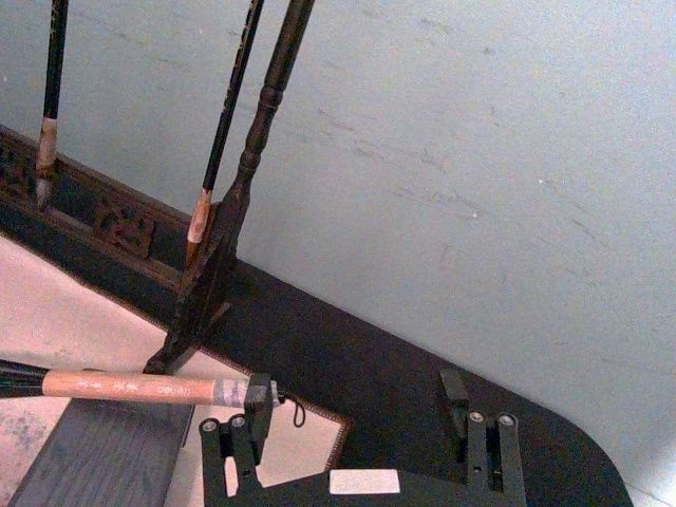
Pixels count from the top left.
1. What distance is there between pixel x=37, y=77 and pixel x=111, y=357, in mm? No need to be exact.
378
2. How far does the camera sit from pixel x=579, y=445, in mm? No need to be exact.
402
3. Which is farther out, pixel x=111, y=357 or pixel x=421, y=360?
pixel x=421, y=360
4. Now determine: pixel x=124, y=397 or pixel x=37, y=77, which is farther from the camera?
pixel x=37, y=77
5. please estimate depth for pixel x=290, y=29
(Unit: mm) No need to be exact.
226
